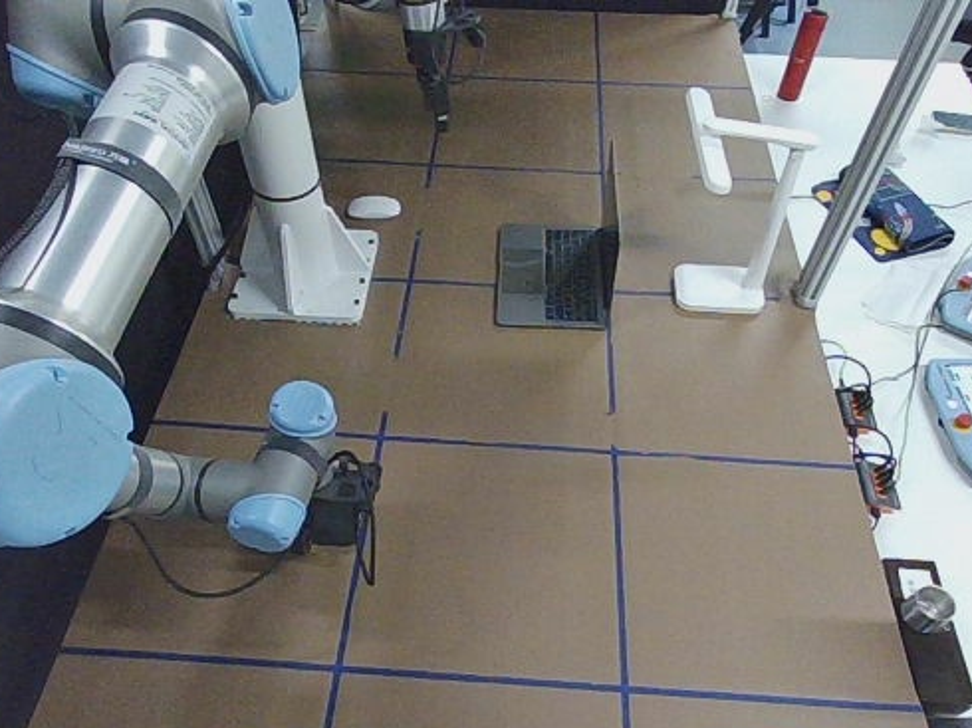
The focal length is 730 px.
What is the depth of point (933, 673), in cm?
105.8
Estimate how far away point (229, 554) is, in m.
1.125
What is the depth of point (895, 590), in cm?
110.9
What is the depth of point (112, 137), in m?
0.527
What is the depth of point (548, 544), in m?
1.135
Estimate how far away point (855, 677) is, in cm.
101.6
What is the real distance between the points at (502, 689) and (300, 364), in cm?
70.3
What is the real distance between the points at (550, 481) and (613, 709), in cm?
37.5
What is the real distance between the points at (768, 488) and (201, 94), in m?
0.987
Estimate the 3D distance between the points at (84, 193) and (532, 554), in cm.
78.6
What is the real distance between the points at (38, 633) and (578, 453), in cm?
91.1
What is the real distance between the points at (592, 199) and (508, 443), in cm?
70.9
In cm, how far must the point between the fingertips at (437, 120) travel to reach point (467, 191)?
27.3
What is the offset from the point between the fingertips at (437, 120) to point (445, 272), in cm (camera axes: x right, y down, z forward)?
1.0, 26.1, 11.1
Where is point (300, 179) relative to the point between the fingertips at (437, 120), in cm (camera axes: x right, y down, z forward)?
-22.7, 16.7, -13.8
